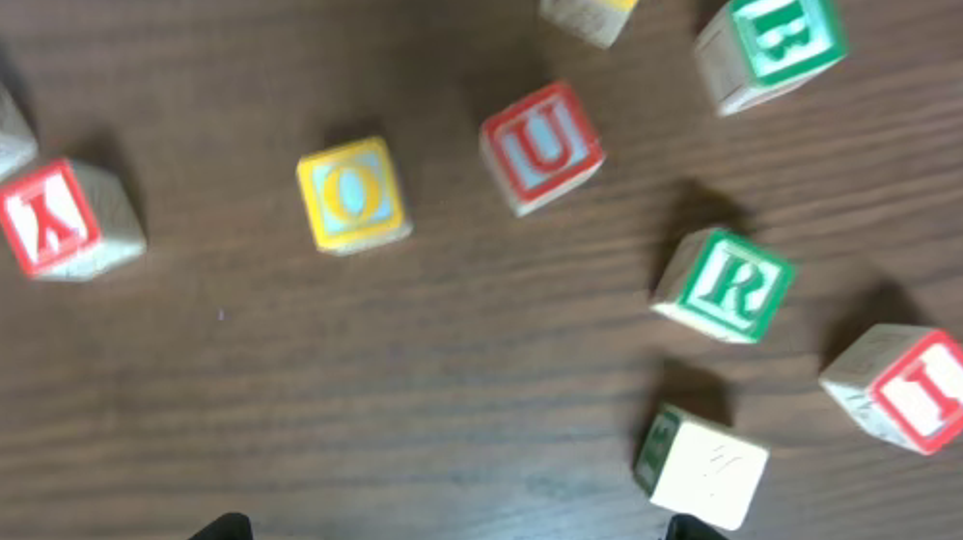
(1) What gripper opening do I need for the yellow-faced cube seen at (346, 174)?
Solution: about 30 millimetres
